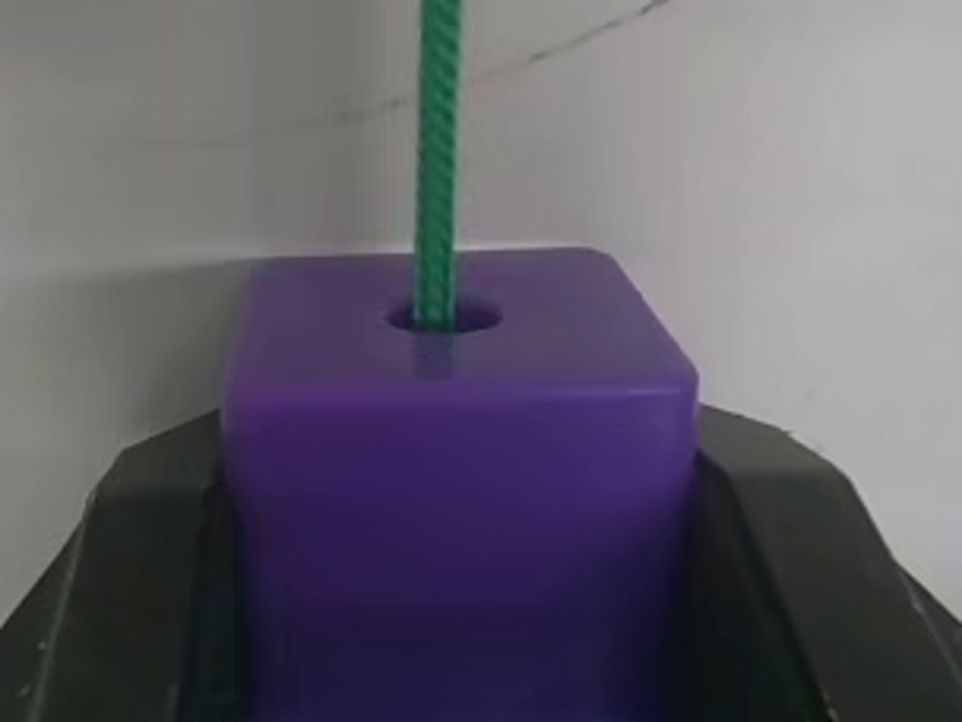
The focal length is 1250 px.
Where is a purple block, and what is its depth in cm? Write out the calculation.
Location: (457, 501)
Edge pixels: (238, 522), (681, 522)
Size in pixels = 681 - 238 = 443 px
Actual size: about 2.7 cm
Distance = focal length * actual size / size in pixels = 1250 * 2.7 / 443 = 7.6 cm
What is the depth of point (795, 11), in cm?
9.0
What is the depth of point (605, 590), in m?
0.077
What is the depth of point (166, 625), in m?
0.066
